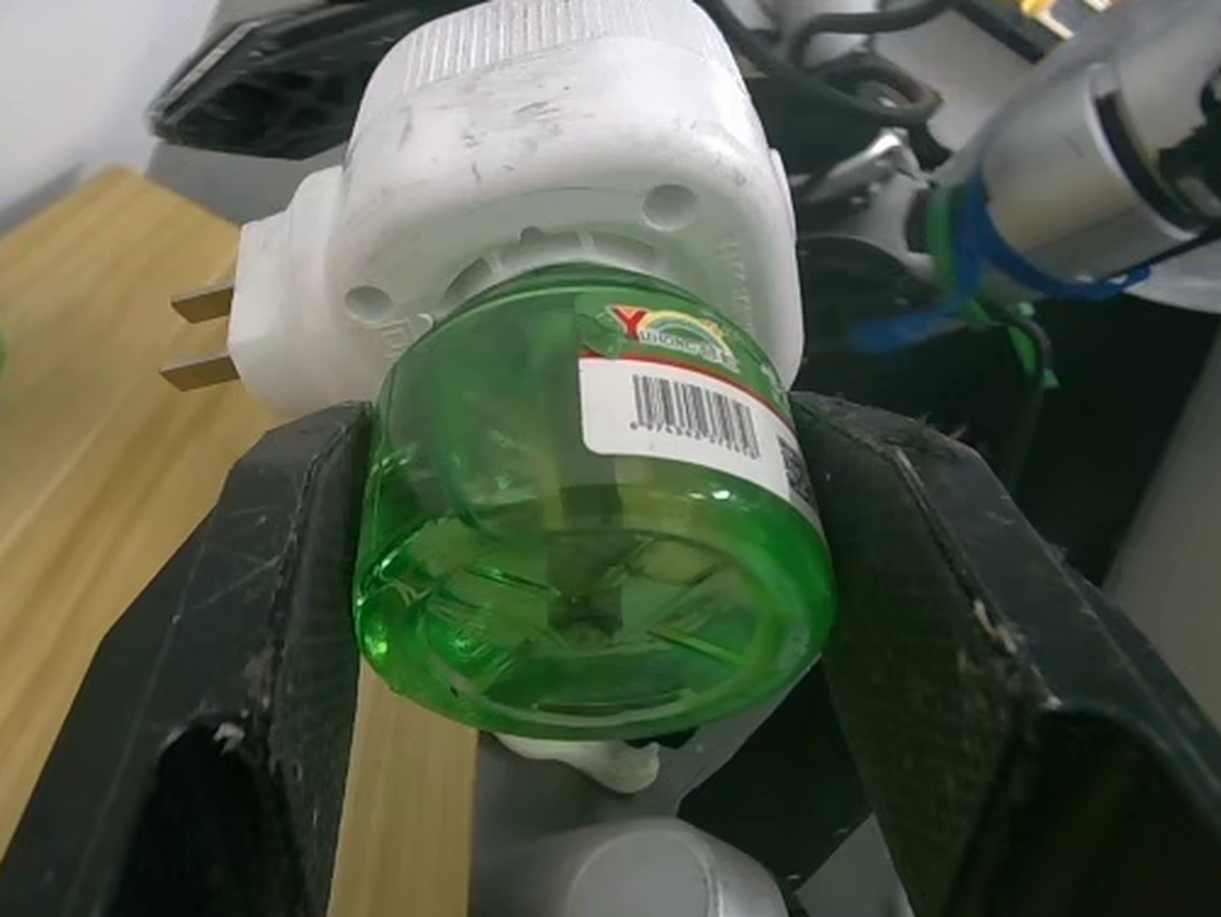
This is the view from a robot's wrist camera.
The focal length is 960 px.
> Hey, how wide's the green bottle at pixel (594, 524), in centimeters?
3.9 cm.
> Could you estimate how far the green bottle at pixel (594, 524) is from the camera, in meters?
0.072 m.
